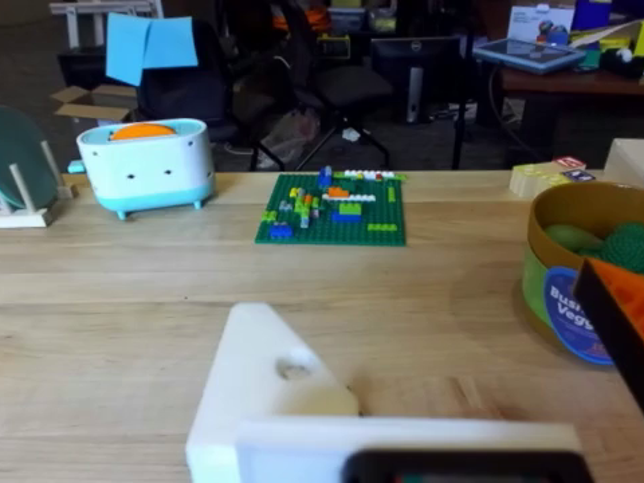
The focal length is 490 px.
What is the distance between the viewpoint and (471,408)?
0.346 meters

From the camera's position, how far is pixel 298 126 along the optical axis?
104.24 inches

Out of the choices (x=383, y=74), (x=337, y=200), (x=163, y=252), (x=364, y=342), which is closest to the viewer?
(x=364, y=342)

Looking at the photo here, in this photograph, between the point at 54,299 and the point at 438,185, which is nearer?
the point at 54,299

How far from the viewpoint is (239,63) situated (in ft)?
8.716

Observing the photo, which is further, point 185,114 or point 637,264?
point 185,114

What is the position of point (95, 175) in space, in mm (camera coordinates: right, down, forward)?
(-244, -72, 549)

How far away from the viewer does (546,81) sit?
1.399m

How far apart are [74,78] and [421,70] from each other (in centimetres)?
192.4

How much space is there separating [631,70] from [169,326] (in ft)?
5.068

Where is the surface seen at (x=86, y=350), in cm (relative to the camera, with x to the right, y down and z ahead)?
(-19.3, 9.0, 41.5)

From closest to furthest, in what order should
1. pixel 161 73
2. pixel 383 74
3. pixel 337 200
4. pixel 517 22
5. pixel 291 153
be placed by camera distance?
pixel 337 200 → pixel 517 22 → pixel 161 73 → pixel 291 153 → pixel 383 74

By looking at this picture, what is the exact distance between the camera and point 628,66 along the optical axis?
1403 millimetres

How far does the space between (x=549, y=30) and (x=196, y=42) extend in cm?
124.2

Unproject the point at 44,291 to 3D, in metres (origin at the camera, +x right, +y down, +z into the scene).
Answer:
(-0.262, 0.048, 0.483)

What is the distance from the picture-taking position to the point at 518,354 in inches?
15.15

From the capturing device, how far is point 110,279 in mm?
494

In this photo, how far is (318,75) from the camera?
255.7 cm

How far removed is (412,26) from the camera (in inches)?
121.47

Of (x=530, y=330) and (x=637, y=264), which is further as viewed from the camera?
(x=530, y=330)

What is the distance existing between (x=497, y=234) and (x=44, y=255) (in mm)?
488

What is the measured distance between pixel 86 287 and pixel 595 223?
48.1 centimetres

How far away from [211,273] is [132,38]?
150.4 centimetres
